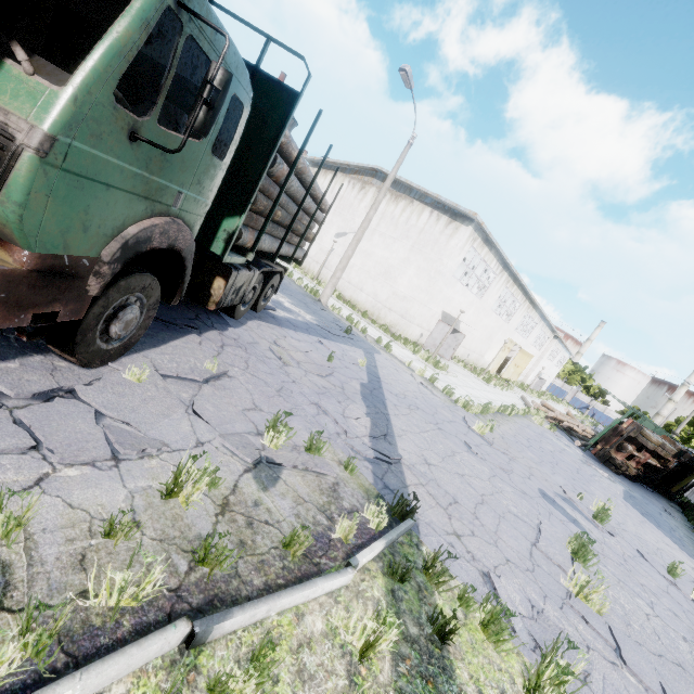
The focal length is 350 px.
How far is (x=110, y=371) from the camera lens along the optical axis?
4102 mm

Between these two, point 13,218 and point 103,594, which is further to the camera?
point 13,218

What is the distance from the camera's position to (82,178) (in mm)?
2480

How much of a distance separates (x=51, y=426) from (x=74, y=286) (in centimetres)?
121

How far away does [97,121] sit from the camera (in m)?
2.36

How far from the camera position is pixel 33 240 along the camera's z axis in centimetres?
238

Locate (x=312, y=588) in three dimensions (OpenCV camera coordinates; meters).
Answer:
(-0.27, 1.93, 2.78)

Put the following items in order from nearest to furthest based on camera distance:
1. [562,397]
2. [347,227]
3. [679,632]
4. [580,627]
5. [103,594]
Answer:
[103,594] < [580,627] < [679,632] < [347,227] < [562,397]

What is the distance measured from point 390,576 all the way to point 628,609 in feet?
16.3

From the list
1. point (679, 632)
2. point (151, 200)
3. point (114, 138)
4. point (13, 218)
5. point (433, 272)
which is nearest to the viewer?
point (13, 218)

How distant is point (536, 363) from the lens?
47625 mm

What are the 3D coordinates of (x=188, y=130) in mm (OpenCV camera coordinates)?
(-1205, -1641, 2633)

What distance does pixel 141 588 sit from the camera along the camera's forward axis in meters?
2.13

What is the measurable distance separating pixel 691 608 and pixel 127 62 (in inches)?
476

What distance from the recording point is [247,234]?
214 inches

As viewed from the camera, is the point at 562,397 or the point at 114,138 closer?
the point at 114,138

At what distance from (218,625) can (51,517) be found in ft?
4.46

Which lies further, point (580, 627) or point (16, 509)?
point (580, 627)

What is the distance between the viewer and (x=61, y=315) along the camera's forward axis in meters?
2.99

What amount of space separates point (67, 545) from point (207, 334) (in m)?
4.66

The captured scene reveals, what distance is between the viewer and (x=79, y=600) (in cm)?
206

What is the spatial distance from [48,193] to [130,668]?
2906mm

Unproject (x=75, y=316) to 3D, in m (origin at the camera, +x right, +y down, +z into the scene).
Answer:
(-2.47, -0.28, 3.16)
